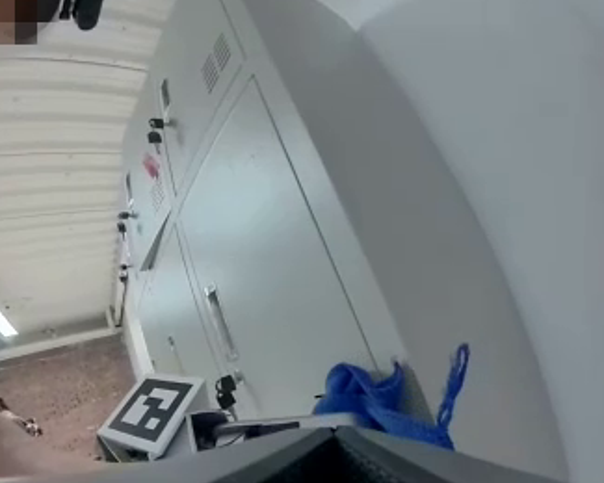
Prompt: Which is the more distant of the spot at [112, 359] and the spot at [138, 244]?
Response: The spot at [112, 359].

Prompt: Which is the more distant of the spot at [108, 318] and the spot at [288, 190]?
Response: The spot at [108, 318].

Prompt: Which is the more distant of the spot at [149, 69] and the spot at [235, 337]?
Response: The spot at [149, 69].

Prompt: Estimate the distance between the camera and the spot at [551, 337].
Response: 14.2 inches.

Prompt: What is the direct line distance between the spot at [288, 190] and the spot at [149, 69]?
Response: 25.9 inches.

